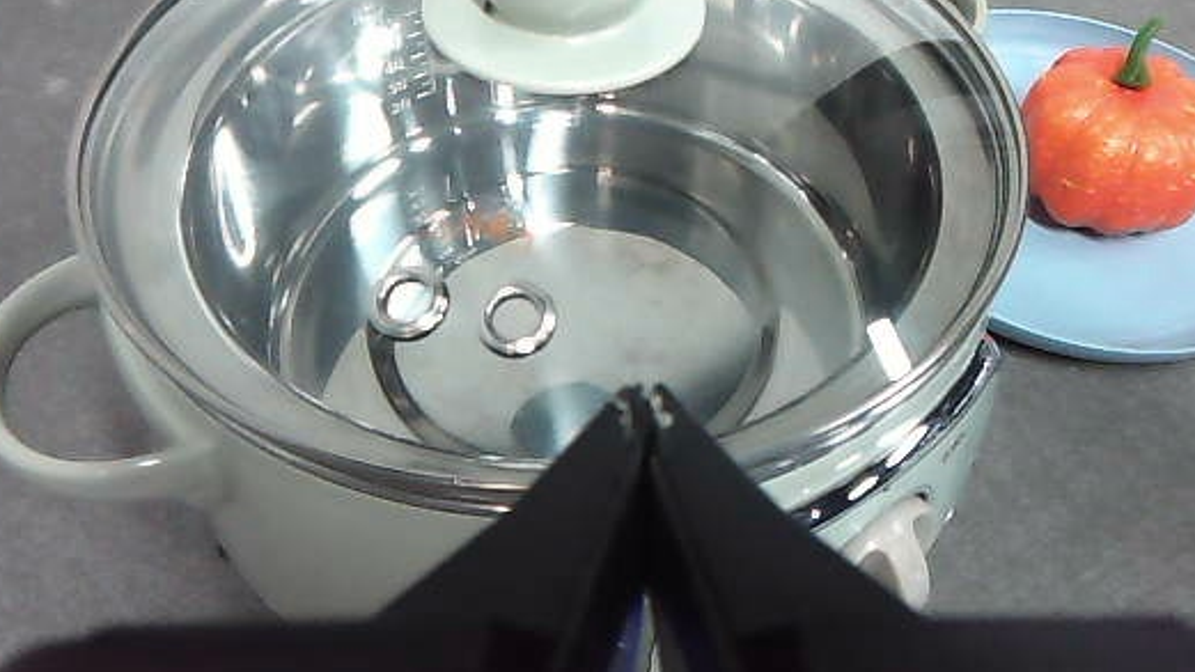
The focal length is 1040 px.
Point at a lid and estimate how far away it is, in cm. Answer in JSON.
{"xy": [400, 237], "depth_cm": 33.9}
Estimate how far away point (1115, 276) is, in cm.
41.6
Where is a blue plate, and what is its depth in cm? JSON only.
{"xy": [1189, 290], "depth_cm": 41.2}
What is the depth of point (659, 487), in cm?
10.5
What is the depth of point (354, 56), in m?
0.325
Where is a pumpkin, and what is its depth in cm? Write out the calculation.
Location: (1127, 134)
Edge pixels: (1088, 49), (1158, 228)
Apparent size = sqrt((1158 - 1088)^2 + (228 - 49)^2) = 192 px
Physical size ≈ 7.7 cm
Distance = focal length * physical size / apparent size = 1040 * 7.7 / 192 = 41.7 cm
